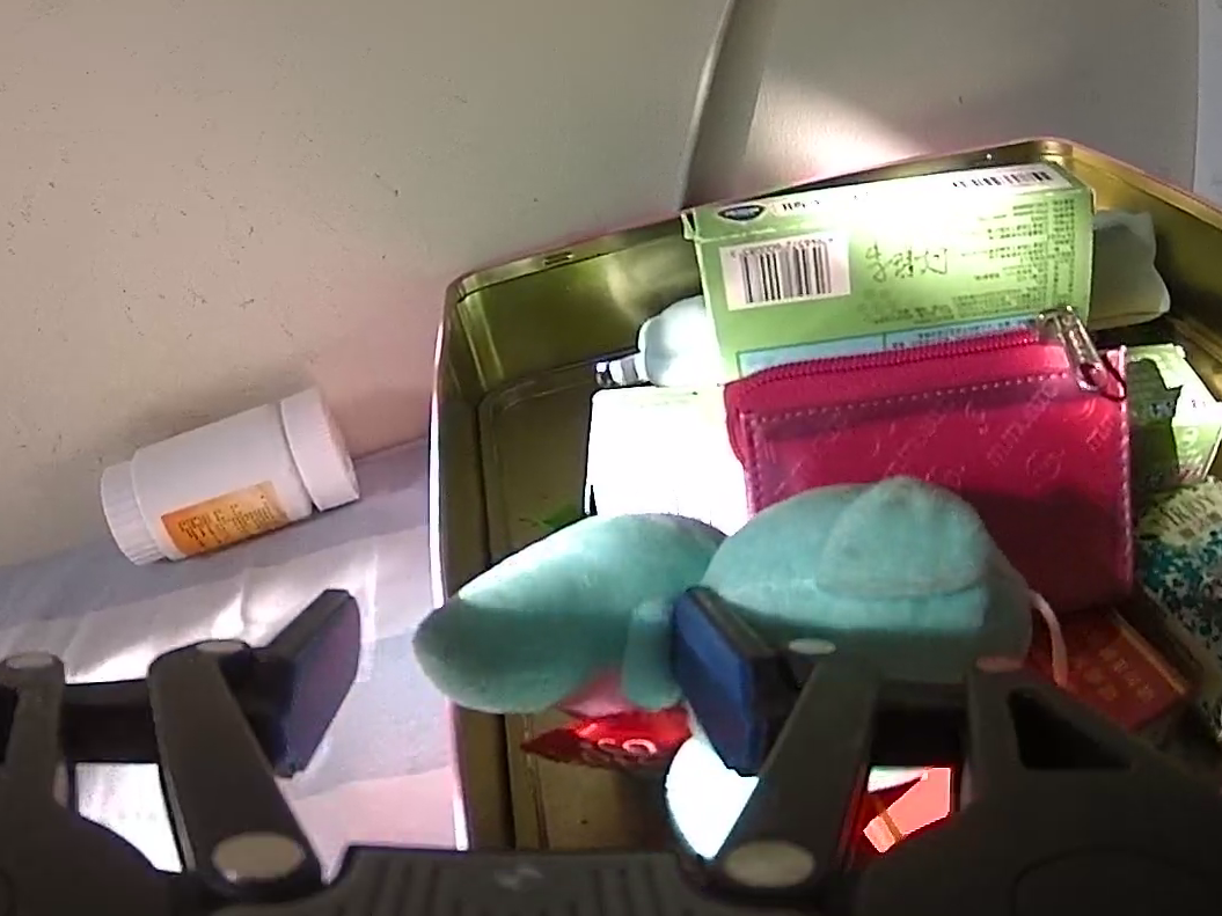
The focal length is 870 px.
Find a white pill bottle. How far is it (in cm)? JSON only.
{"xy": [226, 485], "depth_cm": 33.1}
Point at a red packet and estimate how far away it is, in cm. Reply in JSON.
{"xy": [1113, 671], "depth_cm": 16.1}
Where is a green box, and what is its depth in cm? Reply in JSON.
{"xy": [894, 266], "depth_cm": 22.9}
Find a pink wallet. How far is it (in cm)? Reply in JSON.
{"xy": [929, 452], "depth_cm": 17.8}
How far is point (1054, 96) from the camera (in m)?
0.368
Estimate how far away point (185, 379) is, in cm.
36.1
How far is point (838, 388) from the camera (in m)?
0.185
